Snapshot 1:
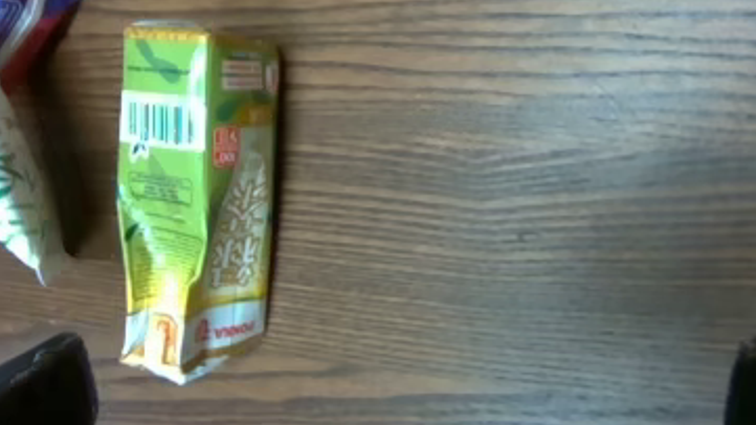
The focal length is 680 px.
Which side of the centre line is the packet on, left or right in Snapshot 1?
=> left
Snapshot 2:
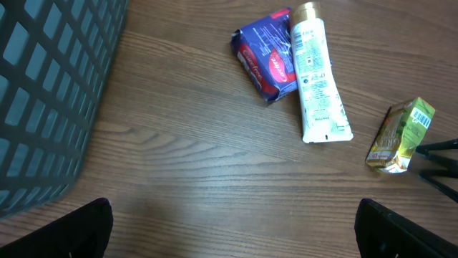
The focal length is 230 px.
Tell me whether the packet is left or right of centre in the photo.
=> right
